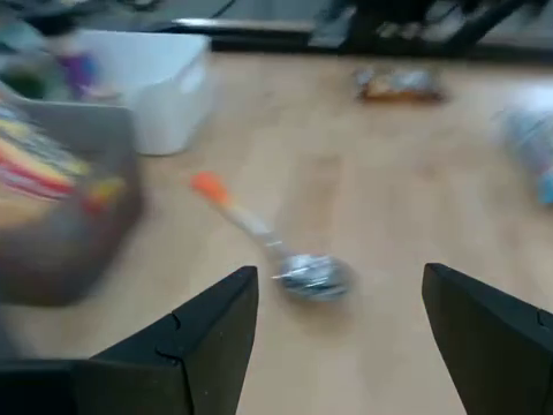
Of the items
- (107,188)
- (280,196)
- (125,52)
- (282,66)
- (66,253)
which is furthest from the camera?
(282,66)

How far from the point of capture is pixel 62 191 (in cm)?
28.5

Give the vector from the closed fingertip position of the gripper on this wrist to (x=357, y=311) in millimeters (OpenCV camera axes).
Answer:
(36, 49, 135)

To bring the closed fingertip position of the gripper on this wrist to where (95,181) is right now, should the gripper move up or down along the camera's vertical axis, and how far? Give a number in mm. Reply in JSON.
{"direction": "up", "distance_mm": 37}

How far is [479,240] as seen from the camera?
28.3 cm

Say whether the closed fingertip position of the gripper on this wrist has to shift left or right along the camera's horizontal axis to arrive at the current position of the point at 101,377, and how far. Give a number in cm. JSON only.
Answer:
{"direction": "left", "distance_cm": 3.6}

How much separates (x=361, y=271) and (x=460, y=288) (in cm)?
19.0

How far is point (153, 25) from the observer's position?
671 millimetres

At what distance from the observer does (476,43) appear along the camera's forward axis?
1.812 ft

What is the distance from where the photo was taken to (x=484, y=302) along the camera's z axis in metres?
0.075

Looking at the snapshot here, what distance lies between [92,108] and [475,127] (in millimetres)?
386

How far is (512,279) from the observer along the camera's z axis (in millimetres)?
252

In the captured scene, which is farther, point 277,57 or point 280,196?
point 277,57

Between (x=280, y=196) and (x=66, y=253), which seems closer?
(x=66, y=253)

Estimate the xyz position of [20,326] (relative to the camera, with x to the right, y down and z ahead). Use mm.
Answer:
(-166, 78, 253)

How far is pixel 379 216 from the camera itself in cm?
31.2

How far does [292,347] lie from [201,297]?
0.528 feet

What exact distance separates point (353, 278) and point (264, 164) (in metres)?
0.162

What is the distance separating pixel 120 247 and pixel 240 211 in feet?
0.323

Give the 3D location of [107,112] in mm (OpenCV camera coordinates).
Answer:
(-130, -73, 298)

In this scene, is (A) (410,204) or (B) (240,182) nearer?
(A) (410,204)

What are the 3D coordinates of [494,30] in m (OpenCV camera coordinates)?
(0.368, -0.298, 0.600)

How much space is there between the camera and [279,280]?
0.267m

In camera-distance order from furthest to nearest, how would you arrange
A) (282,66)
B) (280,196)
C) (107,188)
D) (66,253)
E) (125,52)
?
(282,66) → (125,52) → (280,196) → (107,188) → (66,253)

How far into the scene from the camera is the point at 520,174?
1.121 ft

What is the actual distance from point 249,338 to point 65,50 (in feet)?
1.430

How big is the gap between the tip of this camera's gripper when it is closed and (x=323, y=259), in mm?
150
